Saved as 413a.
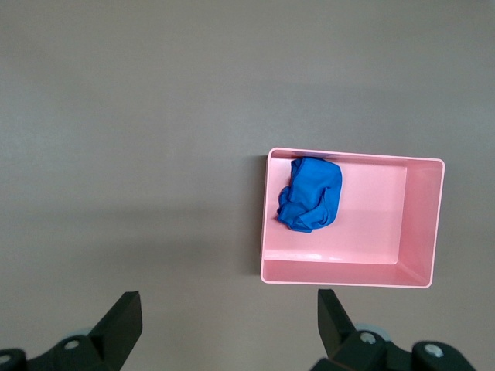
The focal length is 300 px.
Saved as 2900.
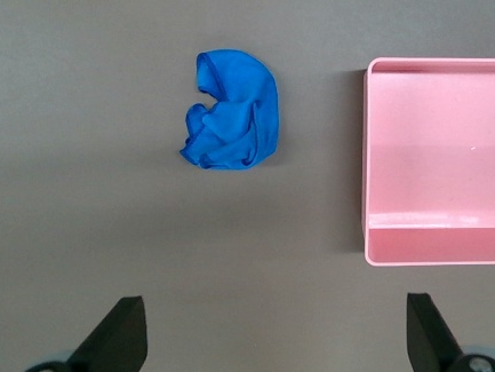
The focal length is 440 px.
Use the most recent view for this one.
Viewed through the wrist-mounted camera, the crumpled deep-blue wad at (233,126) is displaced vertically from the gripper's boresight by 0.032 m up.
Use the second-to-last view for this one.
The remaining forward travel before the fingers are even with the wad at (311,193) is 0.421 m.
